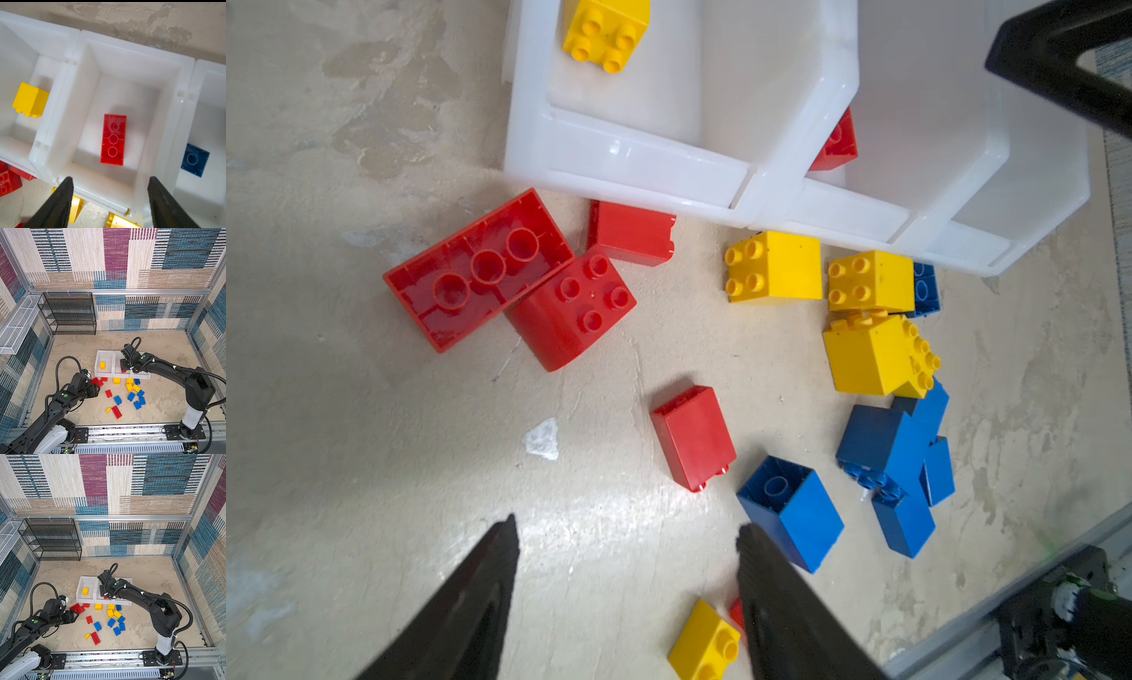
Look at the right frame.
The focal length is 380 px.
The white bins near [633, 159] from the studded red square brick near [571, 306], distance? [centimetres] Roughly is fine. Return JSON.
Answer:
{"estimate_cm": 6}
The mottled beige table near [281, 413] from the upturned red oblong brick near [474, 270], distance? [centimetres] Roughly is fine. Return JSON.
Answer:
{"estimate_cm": 8}
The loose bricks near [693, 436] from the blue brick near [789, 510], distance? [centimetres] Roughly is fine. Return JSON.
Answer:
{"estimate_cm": 6}
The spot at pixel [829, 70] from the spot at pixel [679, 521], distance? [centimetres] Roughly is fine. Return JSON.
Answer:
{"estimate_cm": 20}
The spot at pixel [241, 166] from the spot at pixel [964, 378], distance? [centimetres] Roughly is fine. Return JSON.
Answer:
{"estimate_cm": 46}
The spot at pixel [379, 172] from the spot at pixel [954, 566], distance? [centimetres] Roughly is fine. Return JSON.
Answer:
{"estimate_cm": 44}
